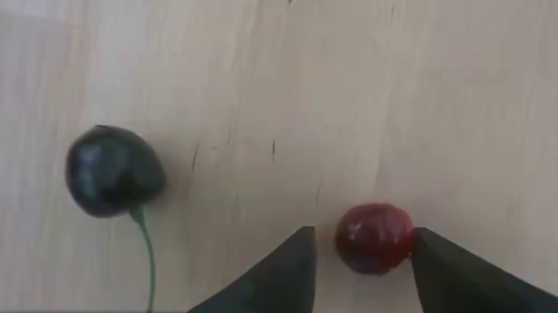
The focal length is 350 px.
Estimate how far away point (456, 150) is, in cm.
11.4
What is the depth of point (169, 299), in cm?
10.9
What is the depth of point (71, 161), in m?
0.091
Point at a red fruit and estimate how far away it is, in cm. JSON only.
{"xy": [375, 230], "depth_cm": 10.0}
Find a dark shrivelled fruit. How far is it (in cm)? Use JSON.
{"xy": [115, 172], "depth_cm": 9.2}
